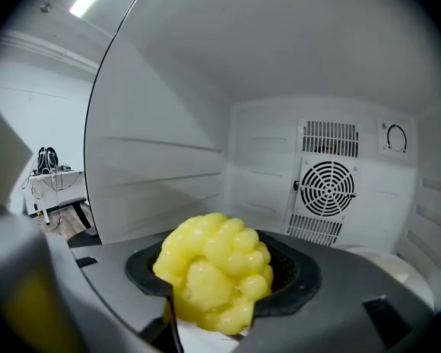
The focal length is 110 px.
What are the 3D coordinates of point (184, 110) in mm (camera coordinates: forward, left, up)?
(125, 44, 80)

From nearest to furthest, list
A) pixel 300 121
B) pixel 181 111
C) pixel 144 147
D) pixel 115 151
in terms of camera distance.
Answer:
pixel 115 151
pixel 144 147
pixel 181 111
pixel 300 121

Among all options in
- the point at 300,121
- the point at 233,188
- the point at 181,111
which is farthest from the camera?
the point at 233,188

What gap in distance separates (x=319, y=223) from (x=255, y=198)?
0.11 metres

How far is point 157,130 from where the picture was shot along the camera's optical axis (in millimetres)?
103

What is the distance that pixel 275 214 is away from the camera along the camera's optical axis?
17.7 cm

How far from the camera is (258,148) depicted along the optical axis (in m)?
0.18

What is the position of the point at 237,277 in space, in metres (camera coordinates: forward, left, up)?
(0.068, -0.012, -0.073)

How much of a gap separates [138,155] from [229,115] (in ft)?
0.53

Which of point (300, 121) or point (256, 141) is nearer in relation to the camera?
point (300, 121)

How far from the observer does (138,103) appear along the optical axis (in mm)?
82

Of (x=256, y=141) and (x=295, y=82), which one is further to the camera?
(x=256, y=141)

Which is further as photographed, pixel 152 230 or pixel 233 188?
pixel 233 188

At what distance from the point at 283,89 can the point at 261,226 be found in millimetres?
222

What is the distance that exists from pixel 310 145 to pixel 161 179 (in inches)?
7.94

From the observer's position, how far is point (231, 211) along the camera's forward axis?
22.6 cm

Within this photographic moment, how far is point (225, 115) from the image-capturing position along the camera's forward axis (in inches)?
7.28

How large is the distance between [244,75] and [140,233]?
0.22 m

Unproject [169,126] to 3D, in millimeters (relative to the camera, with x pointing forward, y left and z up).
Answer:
(114, 56, 55)

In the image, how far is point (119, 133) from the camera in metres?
0.07

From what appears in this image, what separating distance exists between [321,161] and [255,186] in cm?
11.0

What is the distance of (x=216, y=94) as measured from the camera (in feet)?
0.49

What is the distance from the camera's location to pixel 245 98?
0.546 feet
